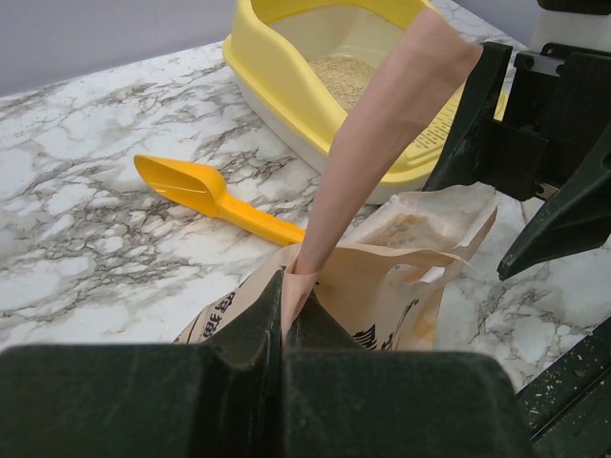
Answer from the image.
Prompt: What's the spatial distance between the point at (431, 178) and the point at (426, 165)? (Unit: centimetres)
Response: 16.7 centimetres

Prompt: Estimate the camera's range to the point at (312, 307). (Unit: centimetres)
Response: 10.5 centimetres

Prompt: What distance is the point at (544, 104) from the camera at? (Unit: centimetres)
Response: 23.9 centimetres

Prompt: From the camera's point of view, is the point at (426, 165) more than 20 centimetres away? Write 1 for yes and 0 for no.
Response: 1

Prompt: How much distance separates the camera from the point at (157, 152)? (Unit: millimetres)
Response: 515 millimetres

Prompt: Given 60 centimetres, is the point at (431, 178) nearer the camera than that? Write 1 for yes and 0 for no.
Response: 1

